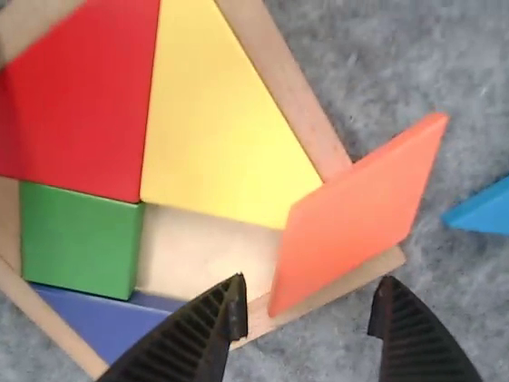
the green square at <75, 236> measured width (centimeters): 4.1
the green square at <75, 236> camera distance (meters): 0.148
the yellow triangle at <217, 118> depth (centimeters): 13.1
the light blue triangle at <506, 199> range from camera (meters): 0.136
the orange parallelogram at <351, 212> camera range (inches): 5.5
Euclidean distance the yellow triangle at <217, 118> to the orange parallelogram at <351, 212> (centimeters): 5.4
